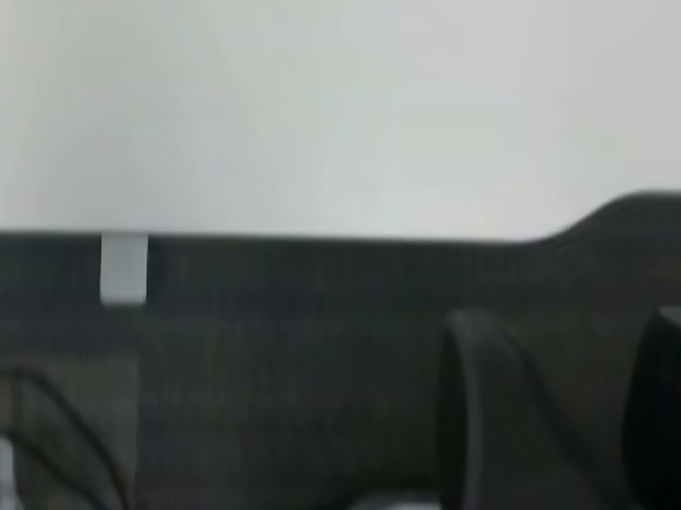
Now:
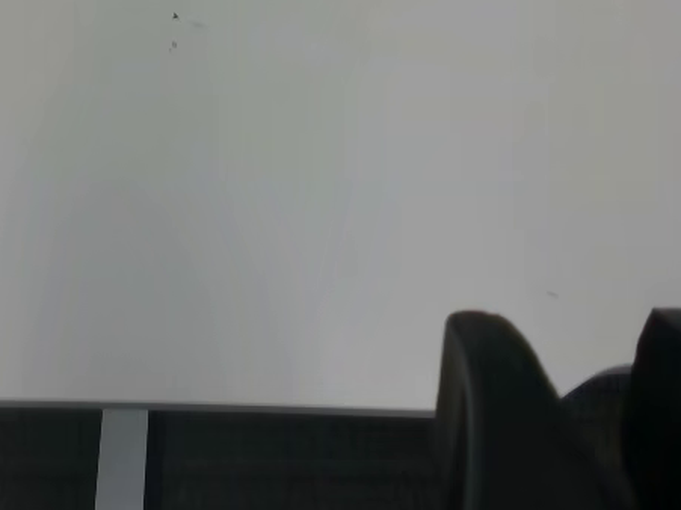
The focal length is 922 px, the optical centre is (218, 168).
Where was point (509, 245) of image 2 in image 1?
[528, 66]
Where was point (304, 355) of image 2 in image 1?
[305, 185]
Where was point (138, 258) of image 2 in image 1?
[130, 84]
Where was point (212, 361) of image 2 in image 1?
[210, 192]
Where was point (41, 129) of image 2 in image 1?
out of view
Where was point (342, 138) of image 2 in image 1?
out of view
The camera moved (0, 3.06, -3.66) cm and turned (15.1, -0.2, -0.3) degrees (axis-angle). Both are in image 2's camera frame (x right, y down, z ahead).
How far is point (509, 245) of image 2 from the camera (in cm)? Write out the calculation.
Match in image 1: (528, 66)
Lens distortion: small
Corrected for the turn = (528, 66) rotated by (-15.1, 0.2, 0.3) degrees = (533, 312)
Shift in y = 312 - 245 = 67 px
Pixels from centre = 312 - 168 = 144 px
Depth = (focal length · move down - pixels from centre · move ahead) / shift = (922 · 3.06 - 144 · (-3.66)) / 67 = (2821.32 - (-527.04)) / 67 = 3348.36 / 67 = 50.0 cm
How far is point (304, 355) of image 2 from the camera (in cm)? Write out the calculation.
Match in image 1: (305, 185)
Lens distortion: small
Corrected for the turn = (305, 185) rotated by (-15.1, 0.2, 0.3) degrees = (311, 436)
Shift in y = 436 - 355 = 81 px
Pixels from centre = 436 - 168 = 268 px
Depth = (focal length · move down - pixels from centre · move ahead) / shift = (922 · 3.06 - 268 · (-3.66)) / 81 = (2821.32 - (-980.88)) / 81 = 3802.2 / 81 = 46.9 cm
